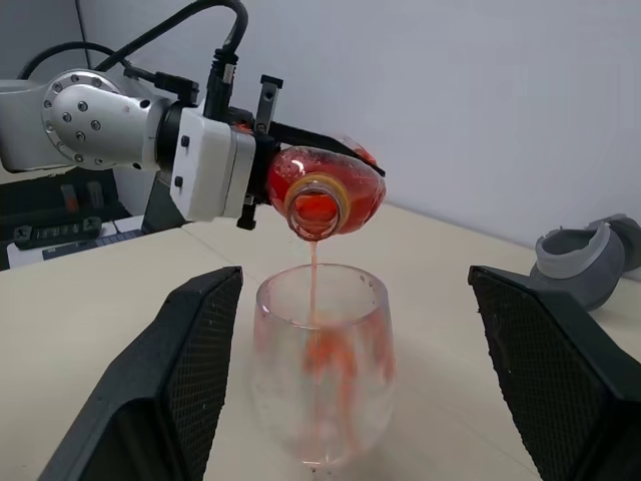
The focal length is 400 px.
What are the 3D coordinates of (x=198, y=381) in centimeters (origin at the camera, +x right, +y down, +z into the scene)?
(-2.1, 2.4, 6.8)

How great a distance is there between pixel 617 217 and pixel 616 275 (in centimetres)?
9.9

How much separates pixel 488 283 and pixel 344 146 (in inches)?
6.30

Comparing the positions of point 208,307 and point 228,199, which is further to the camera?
point 228,199

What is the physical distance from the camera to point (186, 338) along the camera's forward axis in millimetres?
65

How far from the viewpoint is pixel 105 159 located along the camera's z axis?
0.808 feet

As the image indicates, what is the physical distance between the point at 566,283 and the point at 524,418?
0.441 m

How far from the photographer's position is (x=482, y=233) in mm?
686

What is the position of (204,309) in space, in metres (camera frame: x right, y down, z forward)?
(-0.021, 0.012, 0.072)

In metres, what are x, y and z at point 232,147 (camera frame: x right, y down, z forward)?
(-0.043, -0.048, 0.199)

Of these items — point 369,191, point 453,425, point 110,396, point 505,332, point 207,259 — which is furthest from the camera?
point 207,259

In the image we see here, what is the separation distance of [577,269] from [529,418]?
17.19 inches

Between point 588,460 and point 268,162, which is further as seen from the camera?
point 268,162

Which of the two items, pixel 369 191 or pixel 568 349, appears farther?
pixel 369 191

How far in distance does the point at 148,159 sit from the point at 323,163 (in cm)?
12.0

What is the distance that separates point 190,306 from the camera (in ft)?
0.234

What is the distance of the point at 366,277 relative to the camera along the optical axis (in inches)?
10.16

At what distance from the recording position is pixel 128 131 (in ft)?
0.773

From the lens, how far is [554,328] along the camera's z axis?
2.64 inches

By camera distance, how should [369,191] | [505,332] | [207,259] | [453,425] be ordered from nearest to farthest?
1. [505,332]
2. [369,191]
3. [453,425]
4. [207,259]

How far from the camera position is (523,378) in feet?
0.248

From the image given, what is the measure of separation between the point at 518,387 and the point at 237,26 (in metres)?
0.208

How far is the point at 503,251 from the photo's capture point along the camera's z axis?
0.618 meters
